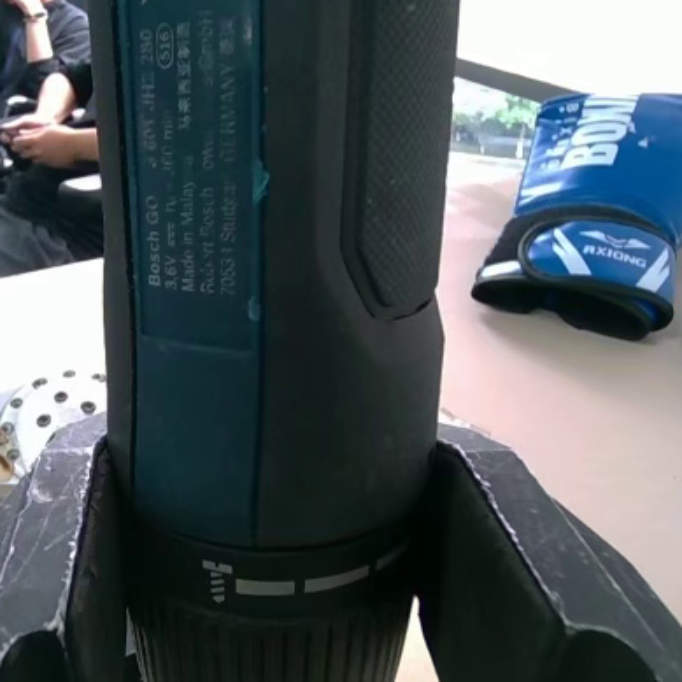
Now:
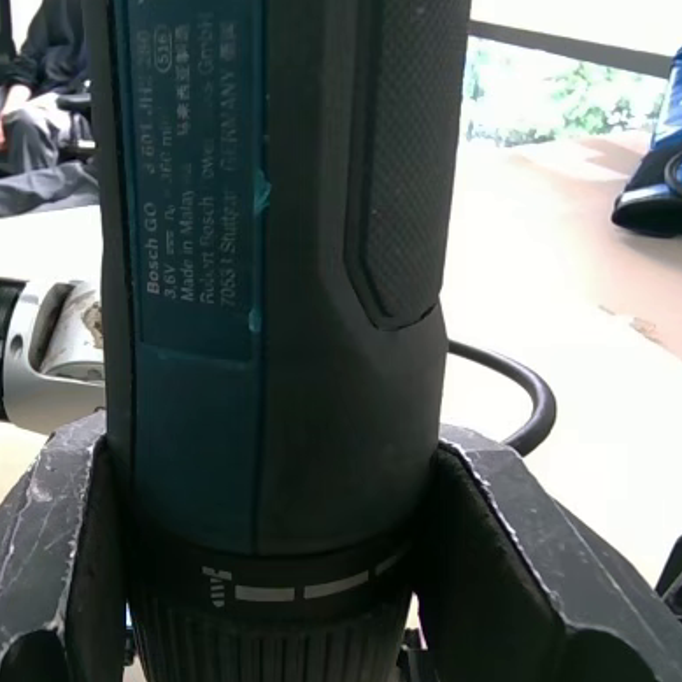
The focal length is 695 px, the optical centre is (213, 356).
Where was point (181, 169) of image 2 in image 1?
on the gripper
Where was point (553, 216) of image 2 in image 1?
hidden
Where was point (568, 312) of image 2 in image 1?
hidden
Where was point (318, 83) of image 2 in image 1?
on the gripper
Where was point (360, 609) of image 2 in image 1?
on the gripper
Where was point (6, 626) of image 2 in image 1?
on the gripper
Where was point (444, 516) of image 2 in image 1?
on the gripper
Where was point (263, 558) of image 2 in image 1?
on the gripper
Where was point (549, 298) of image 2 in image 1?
hidden
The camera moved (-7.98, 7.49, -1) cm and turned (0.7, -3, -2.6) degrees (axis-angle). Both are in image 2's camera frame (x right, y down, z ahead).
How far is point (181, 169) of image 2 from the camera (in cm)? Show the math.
In image 1: it moves with the camera, so can't triangulate
Depth ≈ 6.1 cm
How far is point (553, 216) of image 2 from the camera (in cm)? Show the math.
In image 1: hidden, so can't triangulate
Depth ≈ 56.7 cm
